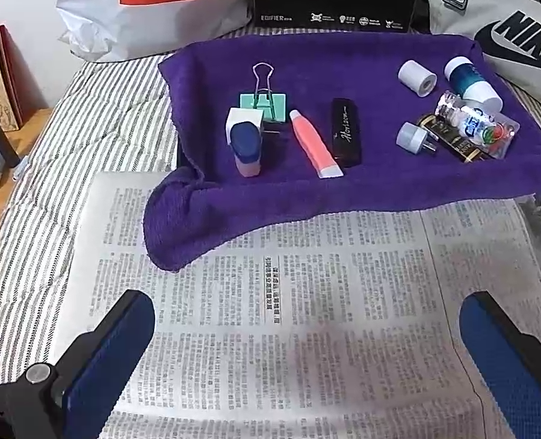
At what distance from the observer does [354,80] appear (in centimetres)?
35.9

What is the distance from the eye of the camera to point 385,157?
298 millimetres

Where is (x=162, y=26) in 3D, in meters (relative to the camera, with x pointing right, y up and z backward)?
(-0.124, 0.209, -0.357)

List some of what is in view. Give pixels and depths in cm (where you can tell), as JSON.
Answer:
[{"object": "flat printed newspaper", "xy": [313, 313], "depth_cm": 23.2}, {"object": "fuzzy purple towel", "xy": [374, 175]}]

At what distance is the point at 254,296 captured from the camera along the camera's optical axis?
24.0 cm

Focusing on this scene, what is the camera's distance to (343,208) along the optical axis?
0.268 metres

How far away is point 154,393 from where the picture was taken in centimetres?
20.1

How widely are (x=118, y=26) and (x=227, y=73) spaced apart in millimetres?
145

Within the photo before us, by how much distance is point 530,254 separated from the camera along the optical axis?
0.805ft

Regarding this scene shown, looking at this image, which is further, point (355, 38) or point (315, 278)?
point (355, 38)

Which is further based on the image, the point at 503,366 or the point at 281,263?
the point at 281,263

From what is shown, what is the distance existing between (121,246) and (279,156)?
0.145m

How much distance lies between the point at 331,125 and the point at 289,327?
0.183 m

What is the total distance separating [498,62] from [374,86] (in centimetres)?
17.9

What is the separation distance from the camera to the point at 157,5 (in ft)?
1.073

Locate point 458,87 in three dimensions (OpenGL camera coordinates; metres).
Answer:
(0.196, 0.137, -0.332)

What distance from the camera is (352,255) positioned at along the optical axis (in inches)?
10.03
